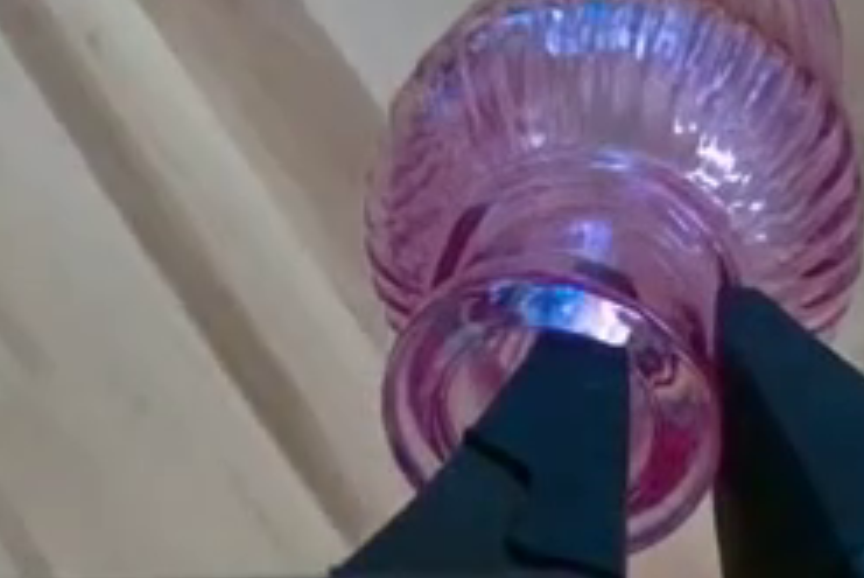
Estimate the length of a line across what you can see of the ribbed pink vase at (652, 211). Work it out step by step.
Actual span ~ 5.4 cm
Edges: (391, 136), (858, 270)
Span in pixels = sqrt((858 - 391)**2 + (270 - 136)**2) = 486 px
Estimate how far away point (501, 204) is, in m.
0.111
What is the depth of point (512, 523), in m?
0.064
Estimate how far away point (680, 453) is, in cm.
9.1
